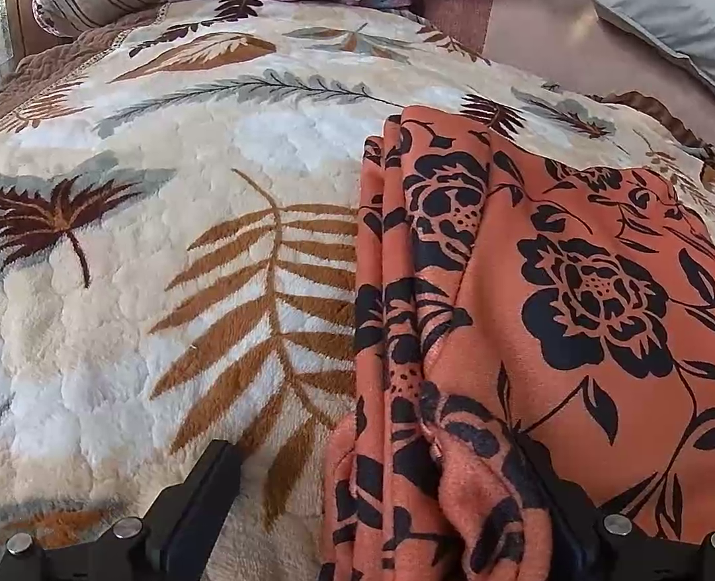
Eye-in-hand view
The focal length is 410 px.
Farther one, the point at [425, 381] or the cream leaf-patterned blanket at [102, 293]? The cream leaf-patterned blanket at [102, 293].
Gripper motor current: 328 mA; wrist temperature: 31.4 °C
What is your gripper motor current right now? My gripper motor current is 328 mA.
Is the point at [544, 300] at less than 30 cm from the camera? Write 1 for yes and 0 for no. 1
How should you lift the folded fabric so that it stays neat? Grip all the layers together and lift slowly.
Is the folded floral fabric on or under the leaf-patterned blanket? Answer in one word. On
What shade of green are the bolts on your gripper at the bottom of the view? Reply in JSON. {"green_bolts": false, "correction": "The bolts on the gripper are silver, not green."}
